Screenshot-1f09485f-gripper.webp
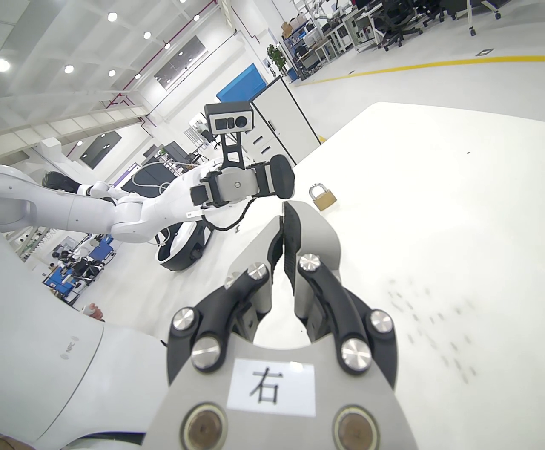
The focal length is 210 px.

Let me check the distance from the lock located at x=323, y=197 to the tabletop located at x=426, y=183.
0.180 metres
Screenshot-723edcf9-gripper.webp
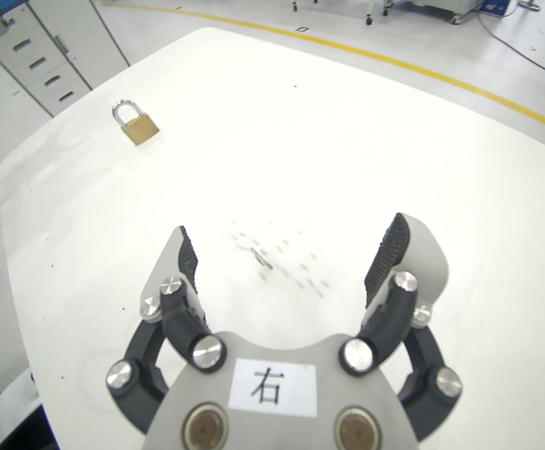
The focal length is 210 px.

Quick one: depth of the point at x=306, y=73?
0.347 metres
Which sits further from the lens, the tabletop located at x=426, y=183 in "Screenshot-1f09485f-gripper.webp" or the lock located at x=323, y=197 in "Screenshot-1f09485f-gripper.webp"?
The lock
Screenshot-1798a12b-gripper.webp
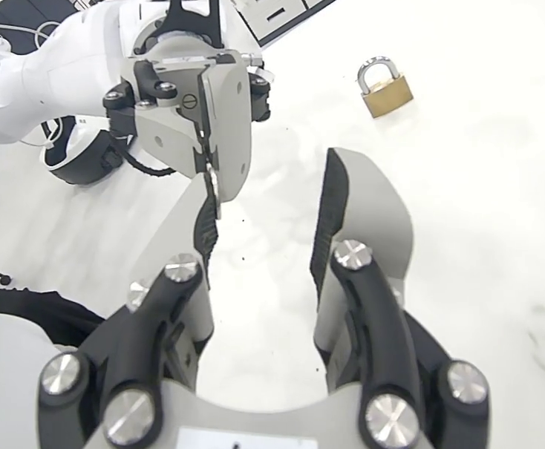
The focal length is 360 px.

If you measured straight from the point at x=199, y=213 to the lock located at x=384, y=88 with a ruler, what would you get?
0.290 metres
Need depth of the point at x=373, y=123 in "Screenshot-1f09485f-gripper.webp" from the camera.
0.555 metres
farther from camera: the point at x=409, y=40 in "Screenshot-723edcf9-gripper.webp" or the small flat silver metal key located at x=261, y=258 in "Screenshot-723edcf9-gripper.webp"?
The point at x=409, y=40 in "Screenshot-723edcf9-gripper.webp"
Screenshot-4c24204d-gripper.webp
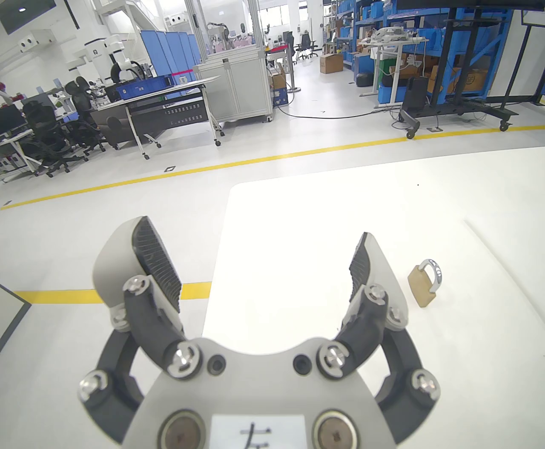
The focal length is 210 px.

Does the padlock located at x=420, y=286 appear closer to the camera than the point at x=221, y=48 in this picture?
Yes
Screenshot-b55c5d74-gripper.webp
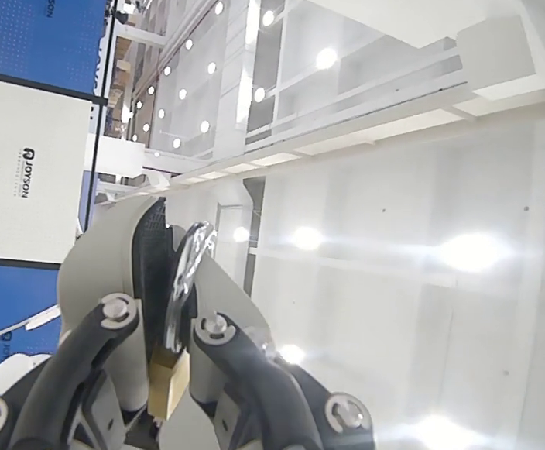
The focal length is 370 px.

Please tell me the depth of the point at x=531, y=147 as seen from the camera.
6.495 metres
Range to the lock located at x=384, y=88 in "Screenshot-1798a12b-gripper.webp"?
0.334 metres
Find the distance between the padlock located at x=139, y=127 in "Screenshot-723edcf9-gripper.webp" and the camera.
0.300 metres
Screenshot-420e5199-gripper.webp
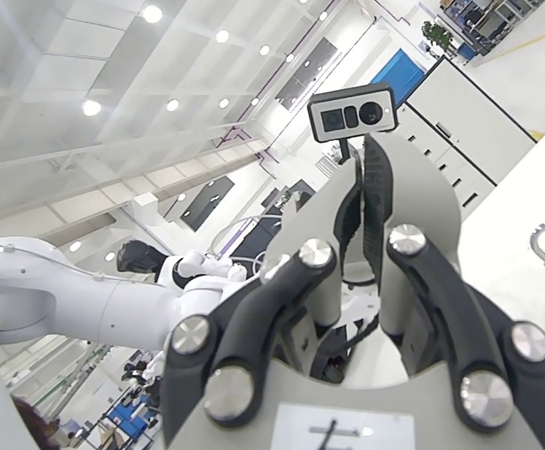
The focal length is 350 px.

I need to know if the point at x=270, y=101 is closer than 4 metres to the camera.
No
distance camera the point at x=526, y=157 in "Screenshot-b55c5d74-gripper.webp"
6.546 metres
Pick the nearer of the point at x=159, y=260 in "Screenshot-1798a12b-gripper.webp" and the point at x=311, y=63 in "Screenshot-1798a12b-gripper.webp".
The point at x=159, y=260 in "Screenshot-1798a12b-gripper.webp"
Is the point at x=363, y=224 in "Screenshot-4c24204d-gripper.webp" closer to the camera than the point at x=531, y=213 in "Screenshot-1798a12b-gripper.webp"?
No
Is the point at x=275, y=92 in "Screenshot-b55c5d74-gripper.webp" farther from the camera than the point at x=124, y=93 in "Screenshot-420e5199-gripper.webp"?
Yes
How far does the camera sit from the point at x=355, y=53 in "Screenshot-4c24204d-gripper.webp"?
3.899 metres
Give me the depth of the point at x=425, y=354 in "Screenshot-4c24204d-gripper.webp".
0.220 metres
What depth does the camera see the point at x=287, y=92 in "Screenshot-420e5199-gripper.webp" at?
6.946 metres
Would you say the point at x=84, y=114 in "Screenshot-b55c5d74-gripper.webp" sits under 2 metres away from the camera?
No
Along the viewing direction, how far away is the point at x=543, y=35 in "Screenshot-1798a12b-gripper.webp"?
0.300 metres
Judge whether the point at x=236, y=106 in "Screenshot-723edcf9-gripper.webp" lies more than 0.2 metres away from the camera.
Yes
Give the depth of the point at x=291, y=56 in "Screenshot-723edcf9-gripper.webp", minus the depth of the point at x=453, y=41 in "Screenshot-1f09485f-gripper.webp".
-1.915 metres
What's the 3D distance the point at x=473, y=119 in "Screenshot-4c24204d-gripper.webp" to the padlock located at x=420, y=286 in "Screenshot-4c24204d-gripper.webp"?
2.999 metres
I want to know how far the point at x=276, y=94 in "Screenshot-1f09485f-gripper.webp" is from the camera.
2.005 metres
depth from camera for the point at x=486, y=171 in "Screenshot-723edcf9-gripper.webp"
0.215 metres
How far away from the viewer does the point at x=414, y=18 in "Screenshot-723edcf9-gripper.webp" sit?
2.029 metres
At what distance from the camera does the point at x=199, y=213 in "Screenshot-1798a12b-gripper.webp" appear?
0.111 metres
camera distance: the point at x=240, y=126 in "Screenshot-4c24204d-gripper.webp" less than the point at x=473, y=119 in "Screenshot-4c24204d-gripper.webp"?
No
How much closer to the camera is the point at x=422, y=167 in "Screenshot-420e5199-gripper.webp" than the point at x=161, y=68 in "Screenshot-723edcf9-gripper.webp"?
0.337 metres
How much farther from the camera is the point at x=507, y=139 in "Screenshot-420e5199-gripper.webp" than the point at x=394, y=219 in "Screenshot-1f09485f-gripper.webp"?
1.505 metres
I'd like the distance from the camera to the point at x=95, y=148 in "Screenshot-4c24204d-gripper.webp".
3.829 metres
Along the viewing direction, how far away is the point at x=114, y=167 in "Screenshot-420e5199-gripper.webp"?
6.226 metres
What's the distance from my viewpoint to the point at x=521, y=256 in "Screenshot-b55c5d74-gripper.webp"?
6.562 metres
